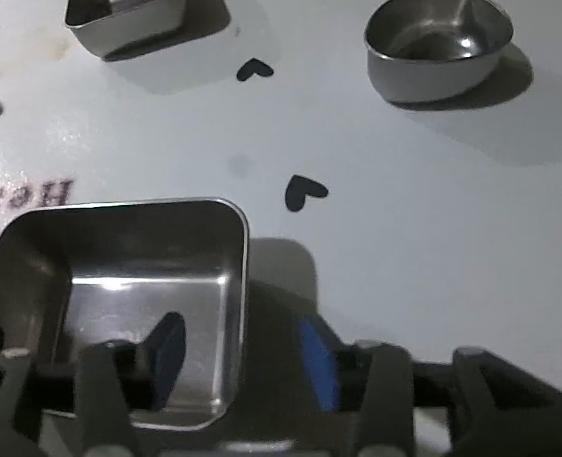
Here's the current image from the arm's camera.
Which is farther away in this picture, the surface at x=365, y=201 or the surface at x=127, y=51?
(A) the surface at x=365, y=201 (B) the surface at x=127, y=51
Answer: B
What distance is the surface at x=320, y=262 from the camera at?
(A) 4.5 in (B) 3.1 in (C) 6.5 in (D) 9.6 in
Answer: D
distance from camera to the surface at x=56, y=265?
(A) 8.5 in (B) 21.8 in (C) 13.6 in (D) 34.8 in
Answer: A
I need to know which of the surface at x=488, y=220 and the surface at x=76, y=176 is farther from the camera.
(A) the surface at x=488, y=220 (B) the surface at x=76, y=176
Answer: B
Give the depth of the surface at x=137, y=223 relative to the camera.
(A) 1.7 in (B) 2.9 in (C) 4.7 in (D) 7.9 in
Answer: D
